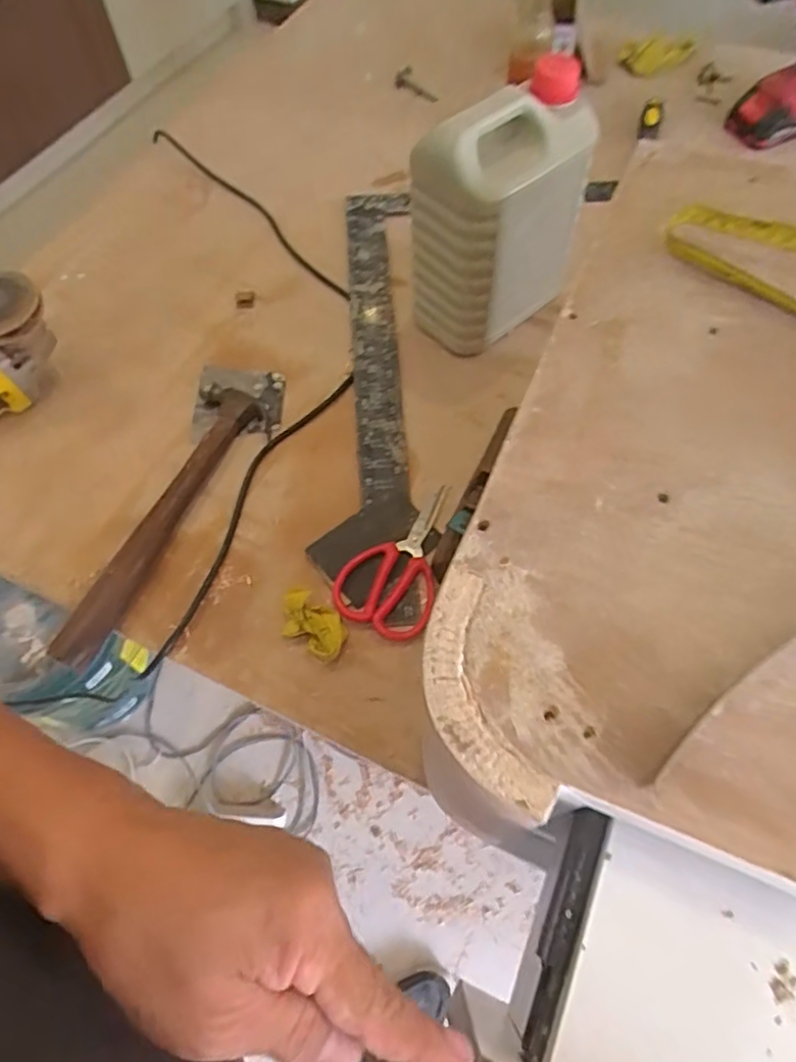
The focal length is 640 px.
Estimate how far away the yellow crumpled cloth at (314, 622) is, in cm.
57.6
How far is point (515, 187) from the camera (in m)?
0.60
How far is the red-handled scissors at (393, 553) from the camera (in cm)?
61.0
